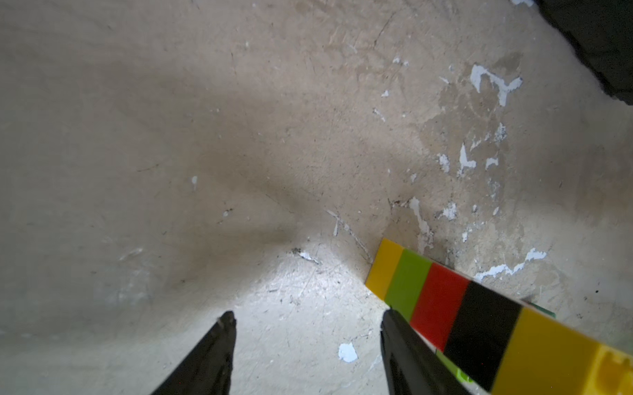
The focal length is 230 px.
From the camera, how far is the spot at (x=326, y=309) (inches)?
5.7 inches
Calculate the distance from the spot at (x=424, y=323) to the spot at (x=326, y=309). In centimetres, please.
5.7 centimetres
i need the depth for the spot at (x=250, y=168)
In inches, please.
4.5 inches
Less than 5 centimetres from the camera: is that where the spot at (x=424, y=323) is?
No
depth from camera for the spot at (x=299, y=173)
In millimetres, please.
125 millimetres
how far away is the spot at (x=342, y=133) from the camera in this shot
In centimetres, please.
13.2 centimetres
